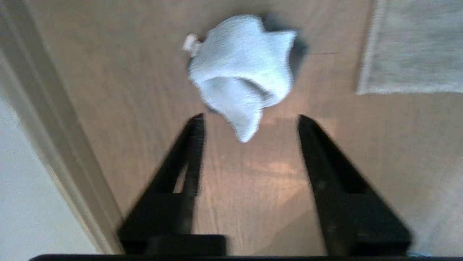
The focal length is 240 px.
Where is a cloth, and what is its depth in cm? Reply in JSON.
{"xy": [242, 73], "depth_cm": 22.5}
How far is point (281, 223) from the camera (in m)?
0.472
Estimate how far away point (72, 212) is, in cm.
35.3
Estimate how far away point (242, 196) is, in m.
0.432
